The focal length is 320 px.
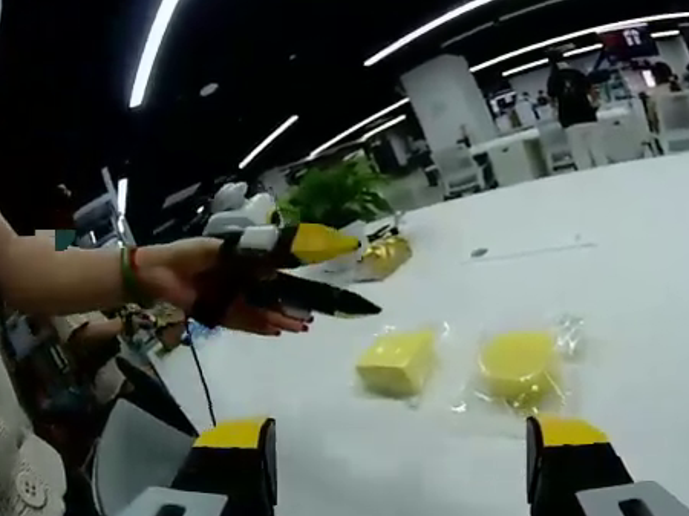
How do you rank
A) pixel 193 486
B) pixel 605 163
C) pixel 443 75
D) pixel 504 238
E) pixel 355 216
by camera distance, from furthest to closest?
pixel 443 75 > pixel 605 163 > pixel 355 216 > pixel 504 238 > pixel 193 486

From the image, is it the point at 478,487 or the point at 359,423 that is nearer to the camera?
the point at 478,487

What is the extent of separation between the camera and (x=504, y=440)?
23.1cm

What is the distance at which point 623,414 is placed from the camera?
0.171 m

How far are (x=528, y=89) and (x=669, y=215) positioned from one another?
552.4cm

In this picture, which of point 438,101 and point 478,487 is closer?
point 478,487

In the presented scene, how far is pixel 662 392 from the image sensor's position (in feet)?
0.515

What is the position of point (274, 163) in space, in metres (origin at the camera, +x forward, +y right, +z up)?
(5.681, -1.313, 1.733)

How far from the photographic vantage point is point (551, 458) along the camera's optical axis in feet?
0.201

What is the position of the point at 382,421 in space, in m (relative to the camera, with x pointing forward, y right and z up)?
(0.340, 0.038, -0.190)

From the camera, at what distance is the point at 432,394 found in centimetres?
34.2

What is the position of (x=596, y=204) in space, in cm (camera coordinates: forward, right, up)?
(57.1, 56.9, 13.8)

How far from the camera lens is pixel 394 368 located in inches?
14.27

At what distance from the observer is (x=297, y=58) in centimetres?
375.0

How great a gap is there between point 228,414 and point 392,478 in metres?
0.387

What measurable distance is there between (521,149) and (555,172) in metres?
0.413

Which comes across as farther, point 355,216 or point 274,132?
point 274,132

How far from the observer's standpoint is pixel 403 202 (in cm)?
493.5

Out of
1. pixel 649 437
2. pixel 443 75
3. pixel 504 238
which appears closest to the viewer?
pixel 649 437

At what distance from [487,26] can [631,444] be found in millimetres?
5867

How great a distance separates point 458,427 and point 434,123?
5601mm

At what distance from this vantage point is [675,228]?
321mm

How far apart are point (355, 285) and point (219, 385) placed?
432 mm
